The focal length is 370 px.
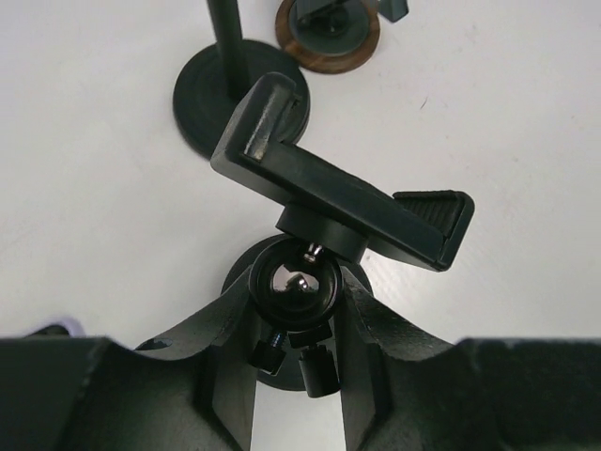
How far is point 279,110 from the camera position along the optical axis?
8.5 centimetres

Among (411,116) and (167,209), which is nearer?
(167,209)

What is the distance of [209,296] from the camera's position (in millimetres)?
273

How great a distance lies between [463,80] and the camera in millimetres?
322

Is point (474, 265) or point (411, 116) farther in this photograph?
point (411, 116)

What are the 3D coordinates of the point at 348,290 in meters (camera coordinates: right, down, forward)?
(0.014, 0.018, 0.110)

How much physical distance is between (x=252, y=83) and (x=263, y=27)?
7.0 centimetres

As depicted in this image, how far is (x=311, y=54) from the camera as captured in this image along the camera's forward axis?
0.312 metres

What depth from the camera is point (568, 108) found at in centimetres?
32.1

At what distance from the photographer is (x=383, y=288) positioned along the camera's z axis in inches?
11.00

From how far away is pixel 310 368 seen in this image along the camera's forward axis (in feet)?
0.364

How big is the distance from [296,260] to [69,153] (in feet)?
0.898

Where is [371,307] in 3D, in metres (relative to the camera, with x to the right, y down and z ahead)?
(0.018, 0.020, 0.098)

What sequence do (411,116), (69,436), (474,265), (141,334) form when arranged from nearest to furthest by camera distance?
1. (69,436)
2. (141,334)
3. (474,265)
4. (411,116)

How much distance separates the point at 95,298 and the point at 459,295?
0.273m

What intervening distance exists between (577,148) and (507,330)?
0.170 m

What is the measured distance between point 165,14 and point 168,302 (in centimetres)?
25.2

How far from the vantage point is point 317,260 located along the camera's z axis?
0.339ft

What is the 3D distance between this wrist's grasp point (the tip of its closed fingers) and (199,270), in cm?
14.9

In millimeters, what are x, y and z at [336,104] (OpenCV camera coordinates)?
(29, -107, 312)

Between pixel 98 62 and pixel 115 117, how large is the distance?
5.6cm

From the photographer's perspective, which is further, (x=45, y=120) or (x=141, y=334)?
(x=45, y=120)

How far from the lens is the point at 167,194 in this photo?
0.947ft

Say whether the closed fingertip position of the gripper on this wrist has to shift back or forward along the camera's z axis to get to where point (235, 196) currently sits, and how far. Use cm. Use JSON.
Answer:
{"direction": "forward", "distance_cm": 14.1}

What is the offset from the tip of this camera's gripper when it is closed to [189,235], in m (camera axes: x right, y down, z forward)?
(-0.085, -0.014, 0.133)

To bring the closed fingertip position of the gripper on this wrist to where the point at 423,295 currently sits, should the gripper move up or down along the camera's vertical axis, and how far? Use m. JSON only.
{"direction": "down", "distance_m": 0.032}

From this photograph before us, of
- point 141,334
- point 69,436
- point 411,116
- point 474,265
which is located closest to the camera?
point 69,436
